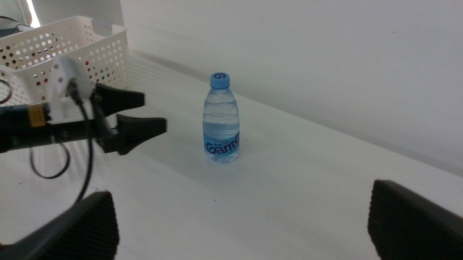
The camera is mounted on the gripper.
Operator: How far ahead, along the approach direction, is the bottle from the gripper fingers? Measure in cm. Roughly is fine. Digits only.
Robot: 42
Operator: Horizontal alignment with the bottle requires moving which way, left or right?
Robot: left
